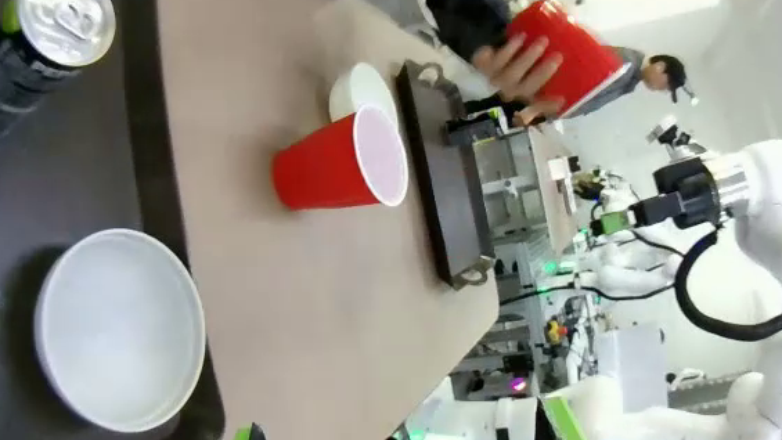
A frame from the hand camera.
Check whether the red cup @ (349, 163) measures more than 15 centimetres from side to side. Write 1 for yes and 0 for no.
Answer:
0
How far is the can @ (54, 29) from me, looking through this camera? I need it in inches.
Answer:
7.3 inches
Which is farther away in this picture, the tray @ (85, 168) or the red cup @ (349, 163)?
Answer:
the red cup
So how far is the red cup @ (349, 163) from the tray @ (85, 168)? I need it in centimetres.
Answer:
21.2 centimetres
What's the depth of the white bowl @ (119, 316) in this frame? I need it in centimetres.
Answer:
29.9 centimetres
